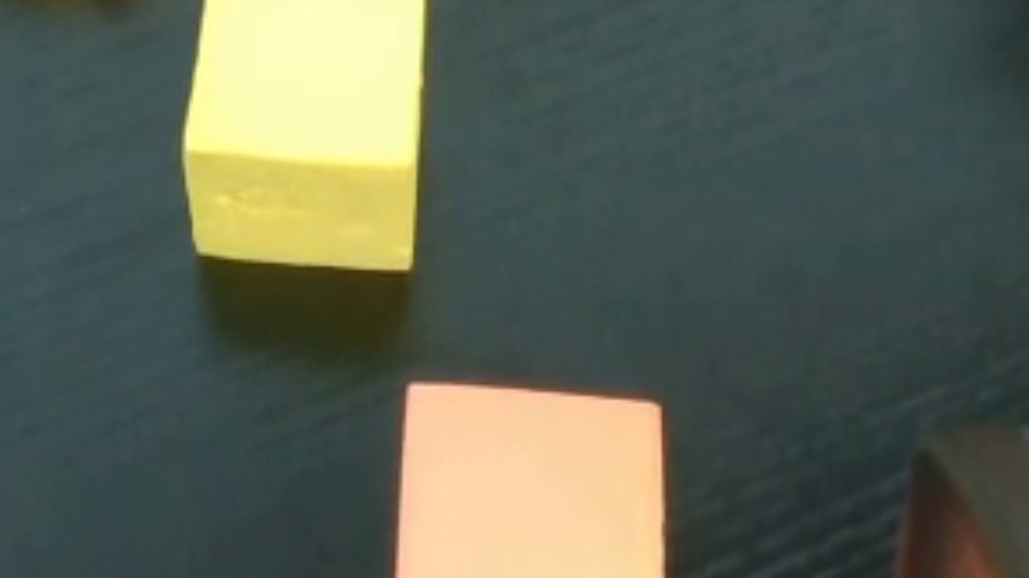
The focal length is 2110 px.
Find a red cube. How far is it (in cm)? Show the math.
Location: (530, 555)
Opposite edges: (398, 552), (663, 568)
Apparent span = √((663 − 398)² + (568 − 552)²) = 265 px
Physical span ≈ 3.7 cm
Distance from the camera = focal length × physical span ÷ apparent span = 2110 × 3.7 ÷ 265 = 29.5 cm
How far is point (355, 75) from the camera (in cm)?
34.8
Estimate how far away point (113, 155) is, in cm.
38.4
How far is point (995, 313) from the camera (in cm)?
35.9
